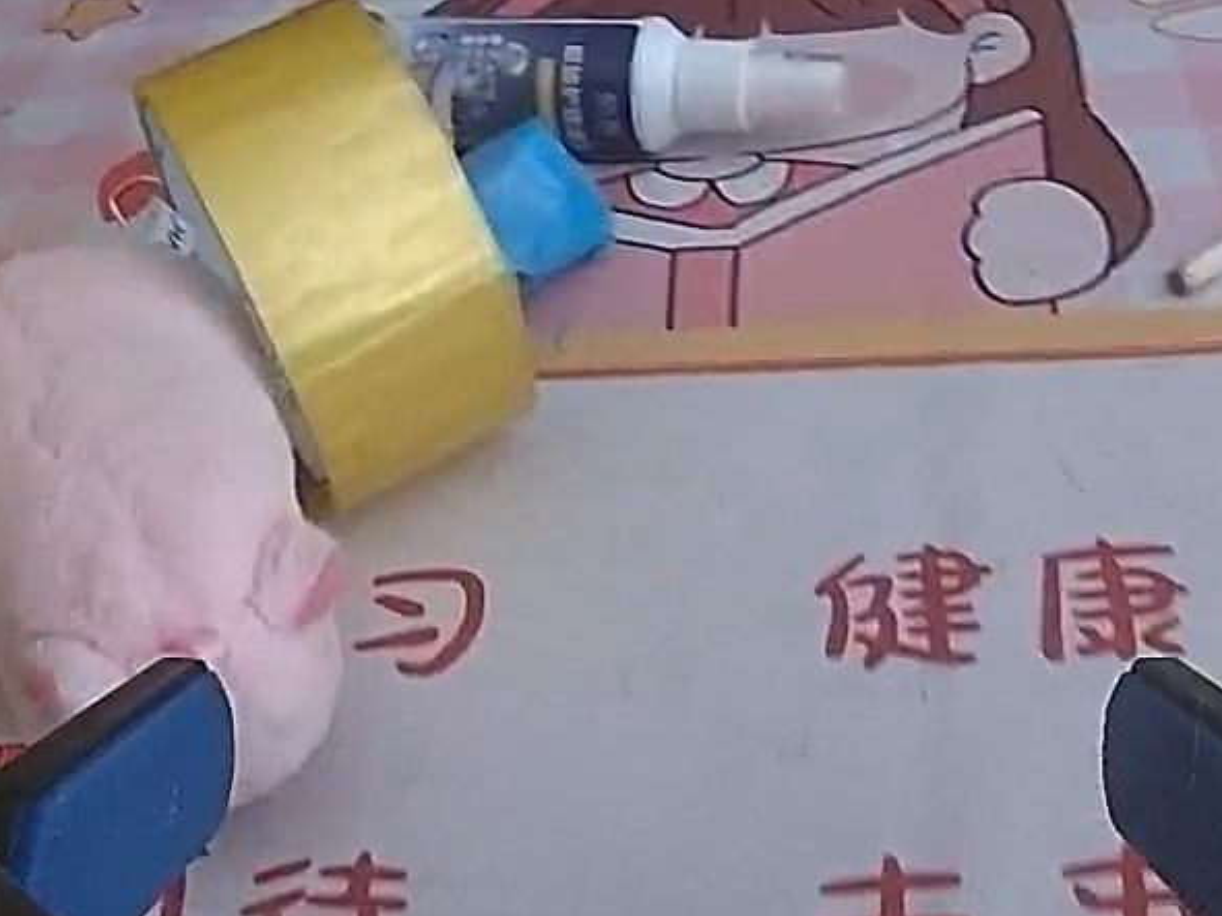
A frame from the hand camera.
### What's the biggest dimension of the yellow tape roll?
~3.4 inches

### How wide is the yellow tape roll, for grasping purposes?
~1.7 inches

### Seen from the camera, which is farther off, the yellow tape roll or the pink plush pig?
the yellow tape roll

